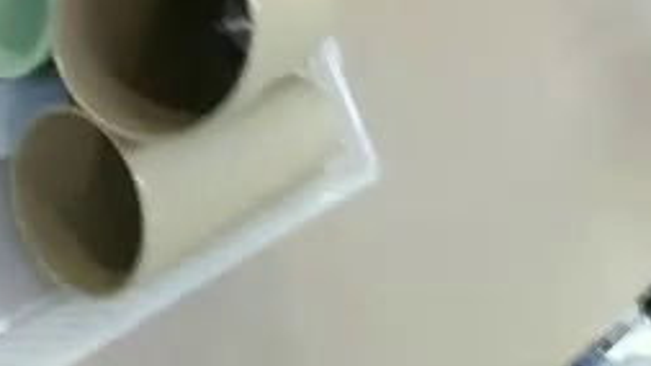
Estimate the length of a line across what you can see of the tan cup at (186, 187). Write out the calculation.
Actual size ≈ 15.1 cm
Endpoints: (17, 210), (318, 170)
Size in the image = √((318 − 17)² + (210 − 170)²) = 304 px
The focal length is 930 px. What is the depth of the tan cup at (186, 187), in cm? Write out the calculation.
Depth = focal length × actual size / size in the image = 930 × 15.1 / 304 = 46.2 cm
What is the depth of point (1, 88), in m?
0.415
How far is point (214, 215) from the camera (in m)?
0.400
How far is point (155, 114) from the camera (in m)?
0.374
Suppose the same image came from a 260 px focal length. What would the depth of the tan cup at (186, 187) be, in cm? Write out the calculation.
Depth = focal length × actual size / size in the image = 260 × 15.1 / 304 = 12.9 cm
